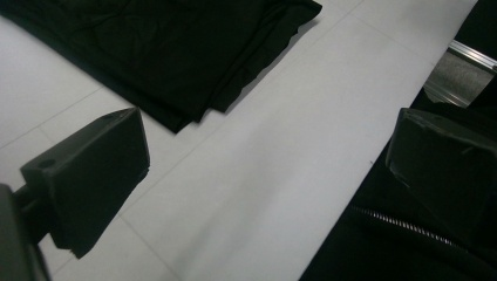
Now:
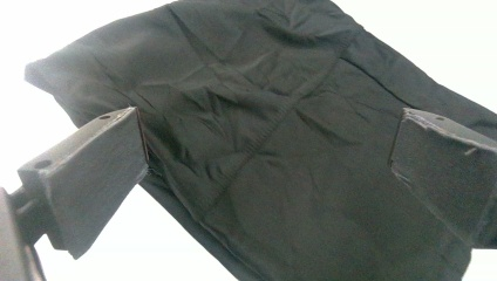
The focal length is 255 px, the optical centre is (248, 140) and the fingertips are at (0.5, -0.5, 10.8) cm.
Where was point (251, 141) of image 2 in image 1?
[116, 5]
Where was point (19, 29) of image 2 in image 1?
out of view
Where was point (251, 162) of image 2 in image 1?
[117, 19]
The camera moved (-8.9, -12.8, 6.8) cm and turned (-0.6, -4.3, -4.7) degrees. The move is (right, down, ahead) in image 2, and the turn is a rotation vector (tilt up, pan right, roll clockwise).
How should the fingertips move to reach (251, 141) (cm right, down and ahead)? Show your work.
In image 1: (116, 5)
Lens distortion: small
With the camera's turn undone = (116, 5) rotated by (0.6, 4.3, 4.7) degrees = (150, -3)
Shift in y = -3 − 141 = -144 px
Pixels from centre = -3 − 140 = -143 px
Depth = (focal length × move down − pixels from centre × move ahead) ÷ shift = (255 × (-12.8) − (-143) × 6.8) ÷ (-144) = (-3264 − (-972.4)) ÷ (-144) = -2291.6 ÷ (-144) = 15.9 cm
Right of the camera = (x − centre x) × depth ÷ focal length = (251 − 248) × 15.9 ÷ 255 = 0.2 cm
Down from the camera = (y − centre y) × depth ÷ focal length = (141 − 140) × 15.9 ÷ 255 = 0.1 cm
From the fingertips = (right, down, depth) − fingertips = (0.2, 0.1, 15.9) − (0.5, -0.5, 10.8) = (-0.3, 0.6, 5.1) cm
Would the fingertips close on that exact spot? no
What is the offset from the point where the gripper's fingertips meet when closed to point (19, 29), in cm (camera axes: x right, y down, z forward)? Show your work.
In image 1: out of view, so can't triangulate
Estimated depth ≈ 20.1 cm
Right of the camera ≈ -18.2 cm
Down from the camera ≈ -8.8 cm
From the fingertips = (right, down, depth) − fingertips = (-18.2, -8.8, 20.1) − (0.5, -0.5, 10.8) = (-18.7, -8.3, 9.3) cm
Would the fingertips close on that exact spot? no
